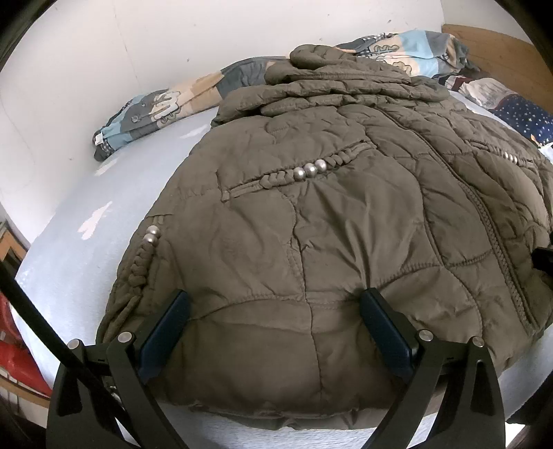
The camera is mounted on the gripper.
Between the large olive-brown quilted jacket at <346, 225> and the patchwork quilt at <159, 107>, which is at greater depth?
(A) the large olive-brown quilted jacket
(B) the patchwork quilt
B
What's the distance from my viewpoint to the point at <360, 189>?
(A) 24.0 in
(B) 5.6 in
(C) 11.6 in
B
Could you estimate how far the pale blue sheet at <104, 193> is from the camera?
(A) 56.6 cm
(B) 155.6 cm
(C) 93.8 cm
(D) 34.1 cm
D
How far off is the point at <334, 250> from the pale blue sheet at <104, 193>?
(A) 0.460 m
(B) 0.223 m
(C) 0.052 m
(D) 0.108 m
A
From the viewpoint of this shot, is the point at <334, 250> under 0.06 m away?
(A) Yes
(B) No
B
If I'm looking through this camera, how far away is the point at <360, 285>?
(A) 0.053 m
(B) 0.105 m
B
